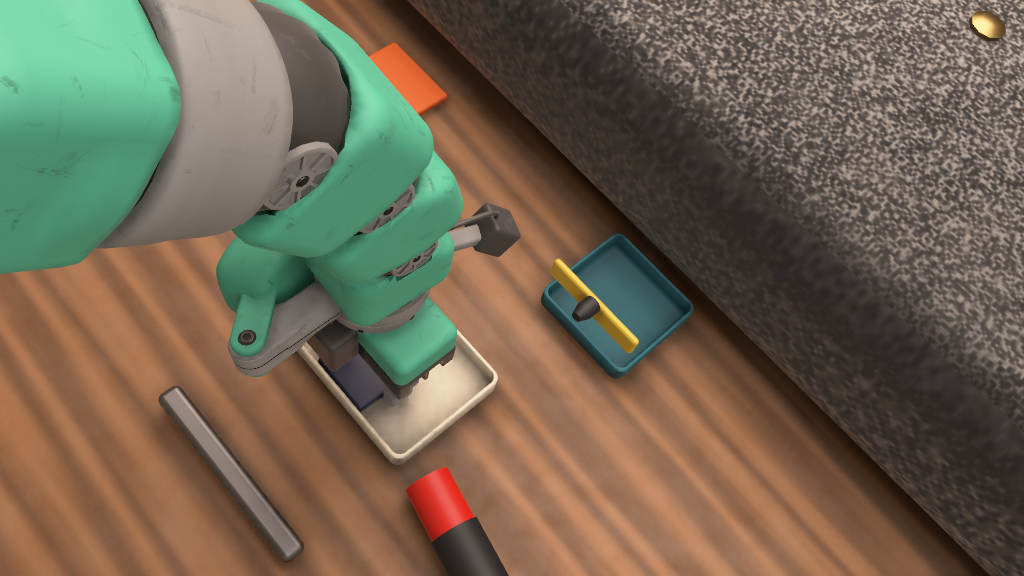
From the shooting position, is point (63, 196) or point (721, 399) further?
point (721, 399)

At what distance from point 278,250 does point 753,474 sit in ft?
1.51

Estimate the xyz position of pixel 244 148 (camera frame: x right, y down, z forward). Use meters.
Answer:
(-0.082, -0.043, 0.272)

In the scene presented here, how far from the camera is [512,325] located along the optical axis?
707 millimetres

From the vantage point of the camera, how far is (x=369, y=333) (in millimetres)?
533

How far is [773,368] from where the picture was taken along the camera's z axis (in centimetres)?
72.6

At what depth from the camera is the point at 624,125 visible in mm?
667

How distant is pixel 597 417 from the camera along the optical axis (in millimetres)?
683

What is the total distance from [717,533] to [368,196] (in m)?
0.43

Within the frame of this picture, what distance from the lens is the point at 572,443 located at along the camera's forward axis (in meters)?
0.67

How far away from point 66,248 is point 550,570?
0.45 metres

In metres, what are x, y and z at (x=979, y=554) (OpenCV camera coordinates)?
(0.336, 0.192, 0.638)

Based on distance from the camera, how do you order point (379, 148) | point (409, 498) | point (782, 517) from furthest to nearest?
point (782, 517) → point (409, 498) → point (379, 148)

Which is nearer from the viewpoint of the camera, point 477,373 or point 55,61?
point 55,61

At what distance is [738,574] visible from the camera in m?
0.65

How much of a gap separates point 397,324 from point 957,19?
534 mm

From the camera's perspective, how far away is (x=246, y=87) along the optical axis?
0.879ft

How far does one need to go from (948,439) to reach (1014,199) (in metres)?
0.19

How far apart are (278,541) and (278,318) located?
182mm

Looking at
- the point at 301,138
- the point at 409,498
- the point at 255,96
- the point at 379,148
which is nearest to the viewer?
the point at 255,96

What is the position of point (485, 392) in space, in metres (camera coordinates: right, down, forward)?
(-0.020, 0.077, 0.657)

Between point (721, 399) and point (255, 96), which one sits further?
point (721, 399)

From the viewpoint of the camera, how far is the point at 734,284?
67.0 cm
